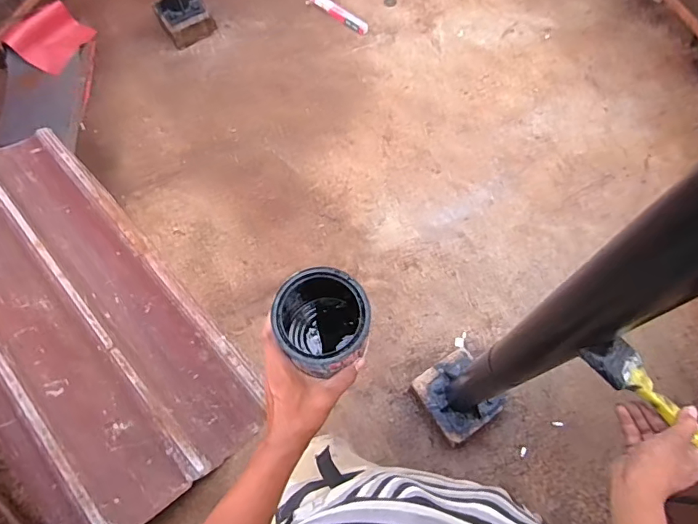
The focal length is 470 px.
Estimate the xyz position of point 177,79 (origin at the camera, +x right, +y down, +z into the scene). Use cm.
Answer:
(-72.5, -77.1, 200.1)

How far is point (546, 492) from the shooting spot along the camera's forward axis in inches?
53.38

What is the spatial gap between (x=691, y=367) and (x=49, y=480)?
190.0cm

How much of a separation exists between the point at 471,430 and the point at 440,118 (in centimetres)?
121.6

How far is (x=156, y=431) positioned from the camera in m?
1.38

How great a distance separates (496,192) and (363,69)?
31.37 inches

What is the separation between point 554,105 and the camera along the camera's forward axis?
6.330 ft

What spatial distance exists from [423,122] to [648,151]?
0.90m

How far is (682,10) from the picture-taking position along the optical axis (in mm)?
2087

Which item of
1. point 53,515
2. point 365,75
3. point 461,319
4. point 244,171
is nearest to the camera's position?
point 53,515

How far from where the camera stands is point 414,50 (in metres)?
2.09

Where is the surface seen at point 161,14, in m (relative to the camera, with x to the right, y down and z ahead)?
(-0.795, -1.050, 2.005)

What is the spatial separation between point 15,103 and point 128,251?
0.92 metres

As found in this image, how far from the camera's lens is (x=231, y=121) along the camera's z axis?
1.92 meters

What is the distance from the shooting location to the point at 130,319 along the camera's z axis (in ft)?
5.08

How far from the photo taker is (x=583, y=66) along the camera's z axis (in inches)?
81.27

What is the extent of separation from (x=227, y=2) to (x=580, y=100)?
1641 millimetres

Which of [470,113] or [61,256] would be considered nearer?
[61,256]

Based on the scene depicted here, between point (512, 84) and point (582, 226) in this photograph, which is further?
point (512, 84)

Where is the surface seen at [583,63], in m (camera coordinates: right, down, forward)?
(1.033, -0.874, 2.076)

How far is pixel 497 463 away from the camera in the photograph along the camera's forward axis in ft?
4.55

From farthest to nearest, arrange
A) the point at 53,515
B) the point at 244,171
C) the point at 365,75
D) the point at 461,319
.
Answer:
the point at 365,75
the point at 244,171
the point at 461,319
the point at 53,515

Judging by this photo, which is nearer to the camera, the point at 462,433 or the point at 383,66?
the point at 462,433
